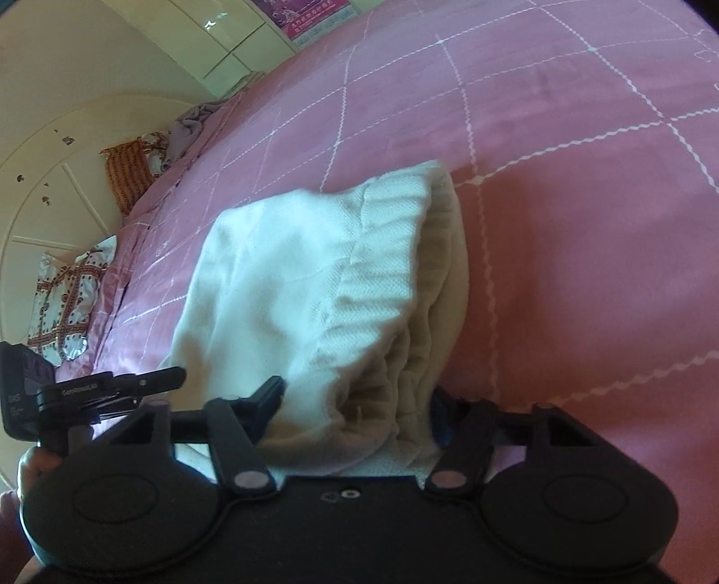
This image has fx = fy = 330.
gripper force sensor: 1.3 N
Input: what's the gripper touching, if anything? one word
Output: cloth
Input: Order point [492, 264] and the point at pixel [197, 121] by distance to the camera: which is closest?
Output: point [492, 264]
Input: From point [272, 152], how far is point [185, 70], in cm?
Output: 180.3
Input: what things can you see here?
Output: folded cloth, bed, pillows, cabinets, poster, black gripper
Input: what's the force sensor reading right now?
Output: 1.3 N
Input: Need depth of point [233, 65] from the camera. [cm]
Output: 148.6
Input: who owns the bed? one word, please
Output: unknown
Input: How far off is the point at pixel [197, 121] from point [450, 374], in cm?
Output: 143.1
